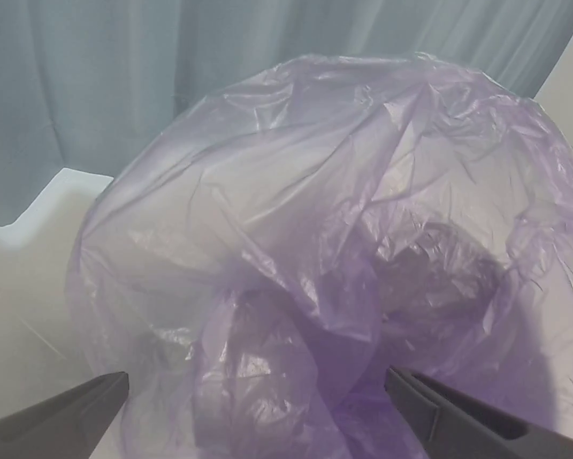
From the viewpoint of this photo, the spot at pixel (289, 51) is 44.8 cm away.
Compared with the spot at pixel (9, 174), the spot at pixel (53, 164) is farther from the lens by 8.0 cm.
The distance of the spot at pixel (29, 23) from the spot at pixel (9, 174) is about 19.3 cm.
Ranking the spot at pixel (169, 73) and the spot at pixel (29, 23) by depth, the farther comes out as the spot at pixel (169, 73).
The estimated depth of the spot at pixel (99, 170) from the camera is 36.4 cm.
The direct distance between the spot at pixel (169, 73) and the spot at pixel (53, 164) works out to 22.7 cm.
